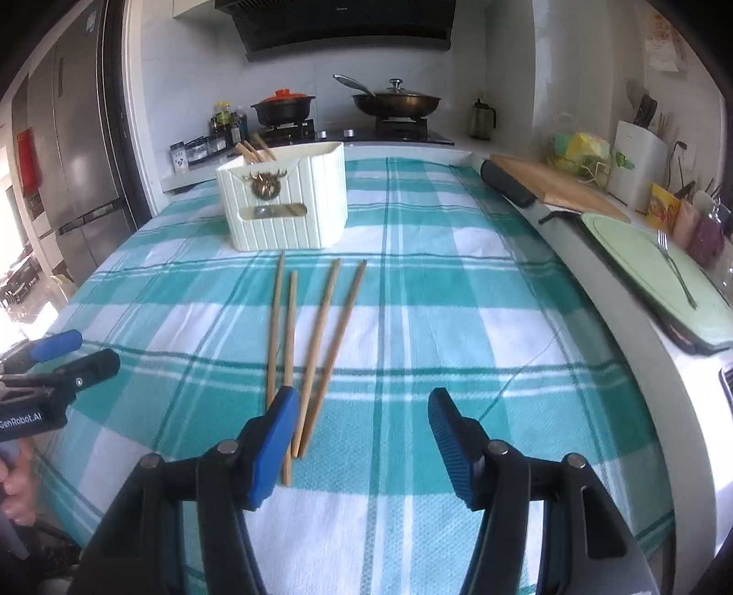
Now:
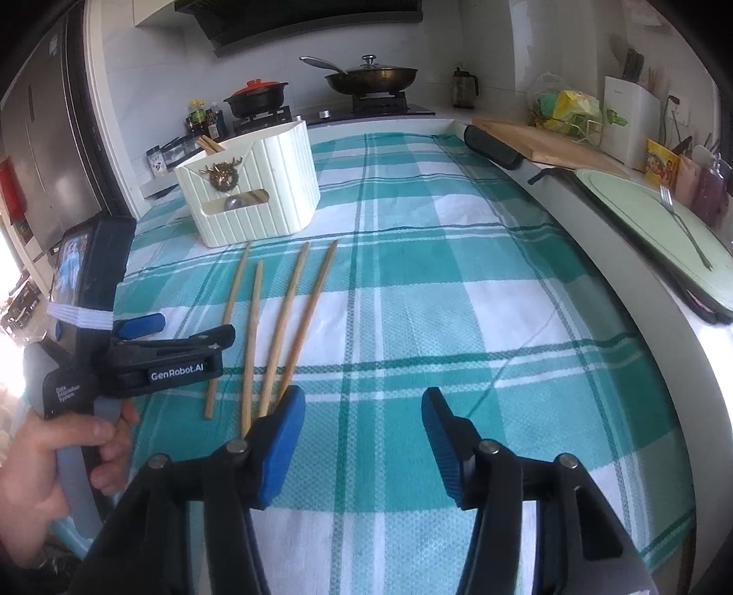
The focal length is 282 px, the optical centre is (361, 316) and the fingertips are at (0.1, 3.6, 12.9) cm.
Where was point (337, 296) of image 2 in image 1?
[368, 310]
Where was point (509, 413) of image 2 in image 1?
[513, 418]
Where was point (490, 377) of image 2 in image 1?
[499, 388]
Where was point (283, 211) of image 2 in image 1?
[318, 226]
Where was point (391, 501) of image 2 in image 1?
[418, 485]
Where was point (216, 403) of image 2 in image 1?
[256, 396]
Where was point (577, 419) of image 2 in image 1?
[569, 427]
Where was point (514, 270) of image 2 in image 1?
[521, 300]
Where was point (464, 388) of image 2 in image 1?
[478, 395]
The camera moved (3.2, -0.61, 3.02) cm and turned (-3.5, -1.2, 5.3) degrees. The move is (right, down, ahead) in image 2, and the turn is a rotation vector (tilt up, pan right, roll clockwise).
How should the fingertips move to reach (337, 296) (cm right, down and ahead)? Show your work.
In image 1: (368, 310)
Lens distortion: small
With the camera's turn undone = (368, 310) rotated by (3.5, 1.2, -5.3) degrees = (373, 292)
Parallax in x = 373 − 337 = 36 px
Pixels from centre = 373 − 361 = 12 px
Depth = (focal length × move right − pixels from centre × move ahead) ÷ parallax = (282 × 3.2 − 12 × 3.02) ÷ 36 = (902.4 − 36.24) ÷ 36 = 866.16 ÷ 36 = 24.1 cm
Right of the camera = (x − centre x) × depth ÷ focal length = (337 − 361) × 24.1 ÷ 282 = -2.1 cm
Down from the camera = (y − centre y) × depth ÷ focal length = (296 − 316) × 24.1 ÷ 282 = -1.7 cm
Offset = (right, down, depth) − fingertips = (-2.1, -1.7, 24.1) − (0.1, 3.6, 12.9) = (-2.2, -5.3, 11.2) cm
Is that point where the fingertips would close? no
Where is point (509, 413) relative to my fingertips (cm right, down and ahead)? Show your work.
In image 1: (513, 418)
Lens distortion: too large to triangulate
Estimated depth ≈ 15.0 cm
Right of the camera ≈ 9.1 cm
Down from the camera ≈ 6.0 cm
Offset = (right, down, depth) − fingertips = (9.1, 6.0, 15.0) − (0.1, 3.6, 12.9) = (9.0, 2.4, 2.1) cm
Is that point where the fingertips would close? no
